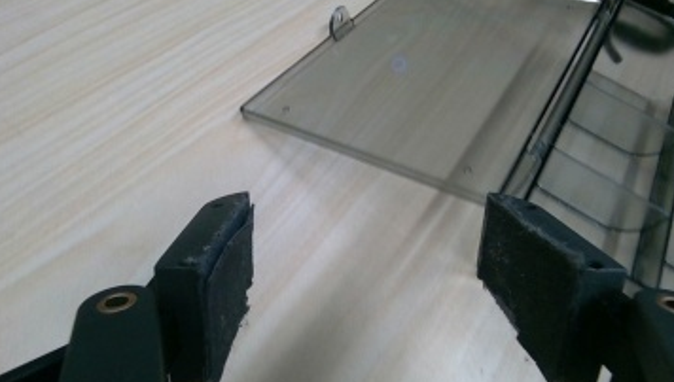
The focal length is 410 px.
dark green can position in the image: not in this picture
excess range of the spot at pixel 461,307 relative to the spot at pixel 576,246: 91 mm
